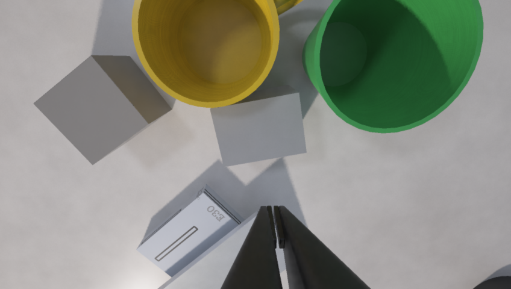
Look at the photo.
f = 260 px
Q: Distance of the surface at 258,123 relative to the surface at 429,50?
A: 0.126 m
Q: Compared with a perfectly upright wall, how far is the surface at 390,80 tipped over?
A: 7 degrees
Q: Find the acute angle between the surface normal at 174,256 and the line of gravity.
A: 0 degrees
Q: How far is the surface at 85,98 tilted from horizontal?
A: 0 degrees
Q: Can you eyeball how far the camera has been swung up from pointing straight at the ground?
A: 18 degrees
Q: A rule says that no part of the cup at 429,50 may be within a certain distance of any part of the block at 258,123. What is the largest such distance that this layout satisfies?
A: 0.012 m
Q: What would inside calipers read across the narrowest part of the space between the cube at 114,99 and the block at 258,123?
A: 0.050 m
